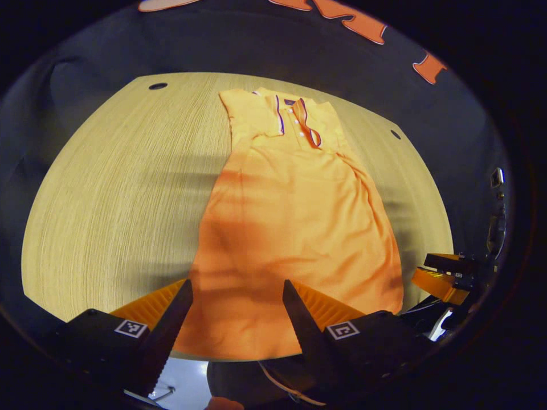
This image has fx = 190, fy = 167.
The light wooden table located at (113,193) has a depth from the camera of 18.1 centimeters.
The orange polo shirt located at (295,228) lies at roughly 23.3 centimeters from the camera.
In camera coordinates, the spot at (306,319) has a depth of 8.9 centimeters.
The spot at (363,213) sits 27.5 centimeters from the camera.
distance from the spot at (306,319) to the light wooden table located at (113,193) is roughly 28.0 centimeters
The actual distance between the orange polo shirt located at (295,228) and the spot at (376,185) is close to 23.0 centimeters.
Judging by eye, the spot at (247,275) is 18.9 centimeters from the camera.
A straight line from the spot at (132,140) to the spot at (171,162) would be 10.8 centimeters long.
